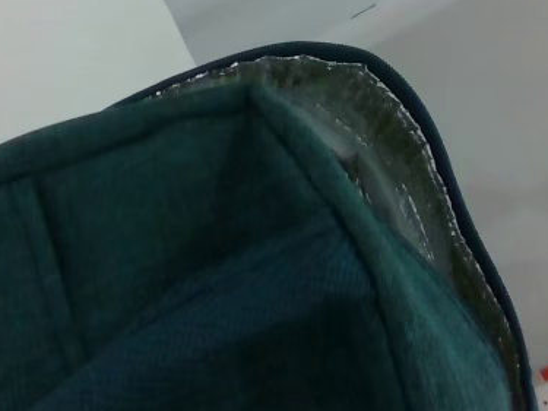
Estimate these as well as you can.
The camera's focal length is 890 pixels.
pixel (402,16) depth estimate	1.39 m
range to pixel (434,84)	1.47 m
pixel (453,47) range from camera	1.44 m
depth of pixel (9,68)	0.49 m
